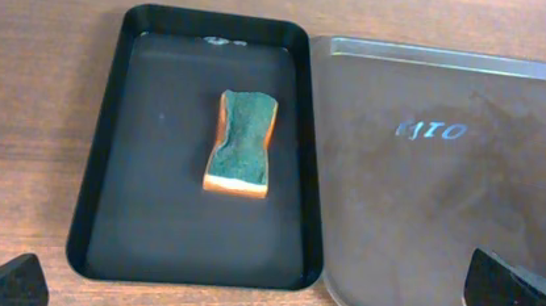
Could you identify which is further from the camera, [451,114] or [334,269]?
[451,114]

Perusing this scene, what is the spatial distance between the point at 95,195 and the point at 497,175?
15.34 inches

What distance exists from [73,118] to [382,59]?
34.0 centimetres

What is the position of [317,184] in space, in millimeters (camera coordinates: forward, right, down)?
(366, 38, 26)

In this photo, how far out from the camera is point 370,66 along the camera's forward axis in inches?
19.21

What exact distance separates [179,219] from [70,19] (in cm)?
25.8

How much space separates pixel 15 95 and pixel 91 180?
5.12 inches

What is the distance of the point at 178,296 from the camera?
0.333m

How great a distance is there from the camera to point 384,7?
550mm

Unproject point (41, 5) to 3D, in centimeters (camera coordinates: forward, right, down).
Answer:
(44.5, -25.2, -16.0)

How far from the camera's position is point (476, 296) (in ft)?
0.313

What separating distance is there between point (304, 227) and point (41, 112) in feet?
0.855

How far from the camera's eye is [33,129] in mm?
374

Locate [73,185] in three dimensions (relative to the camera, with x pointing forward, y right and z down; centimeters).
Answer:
(35.7, -16.9, 2.8)

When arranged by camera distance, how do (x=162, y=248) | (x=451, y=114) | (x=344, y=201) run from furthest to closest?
(x=451, y=114), (x=344, y=201), (x=162, y=248)

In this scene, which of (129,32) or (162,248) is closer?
(162,248)

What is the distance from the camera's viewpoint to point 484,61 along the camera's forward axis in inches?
20.28

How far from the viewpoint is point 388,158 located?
43.1 cm

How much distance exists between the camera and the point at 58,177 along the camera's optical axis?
357 mm

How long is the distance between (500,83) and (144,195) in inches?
16.86

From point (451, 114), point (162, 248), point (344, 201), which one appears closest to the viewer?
point (162, 248)

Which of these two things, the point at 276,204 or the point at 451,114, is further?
the point at 451,114

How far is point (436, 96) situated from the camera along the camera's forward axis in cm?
48.4
